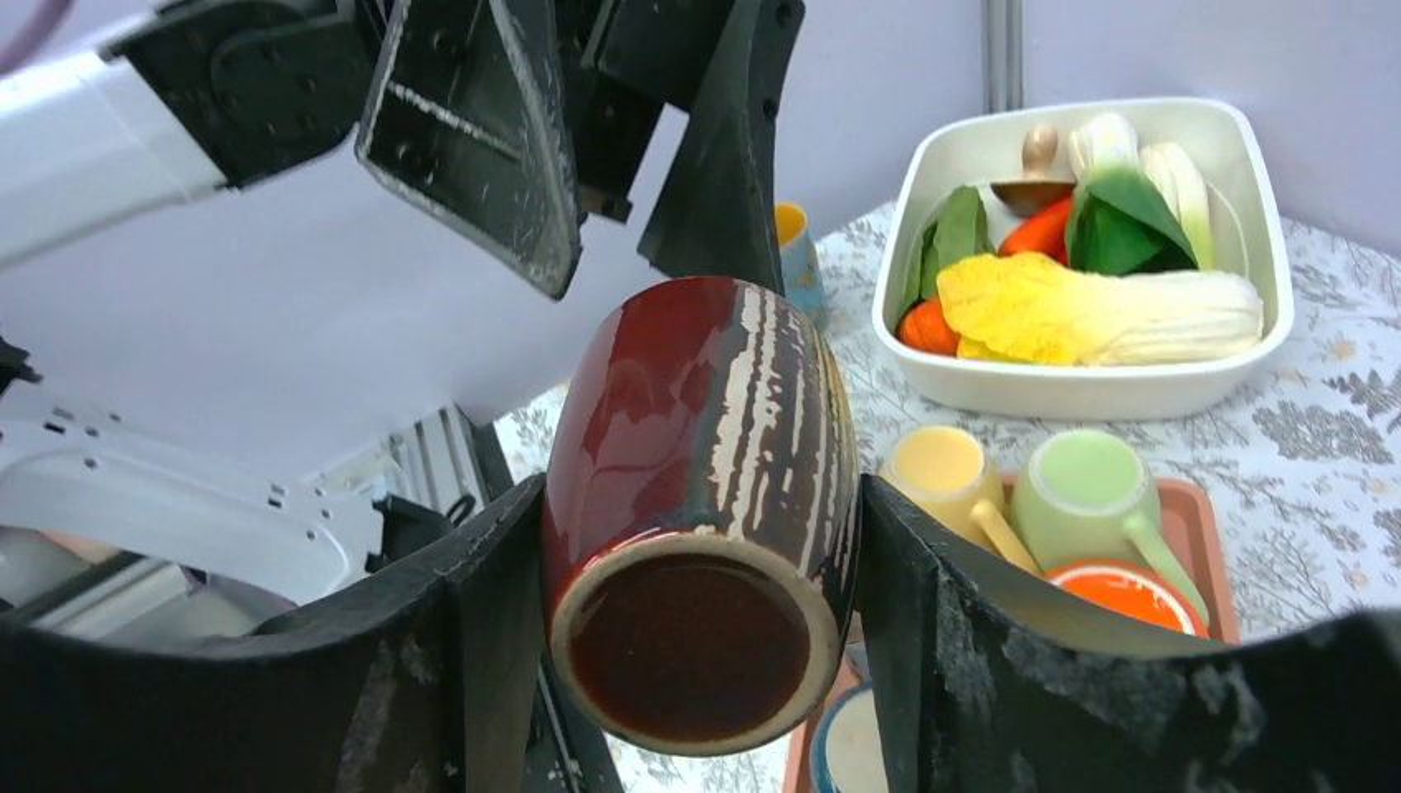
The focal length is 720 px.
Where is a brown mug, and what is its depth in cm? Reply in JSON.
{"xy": [702, 478], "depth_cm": 10.2}
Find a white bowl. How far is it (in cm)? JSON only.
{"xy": [970, 152], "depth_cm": 72.1}
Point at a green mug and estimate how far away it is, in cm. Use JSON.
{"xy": [1087, 511], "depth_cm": 36.4}
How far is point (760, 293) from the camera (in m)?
0.141
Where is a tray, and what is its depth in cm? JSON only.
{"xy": [1188, 519], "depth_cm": 44.0}
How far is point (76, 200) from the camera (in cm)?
26.3
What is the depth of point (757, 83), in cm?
22.7
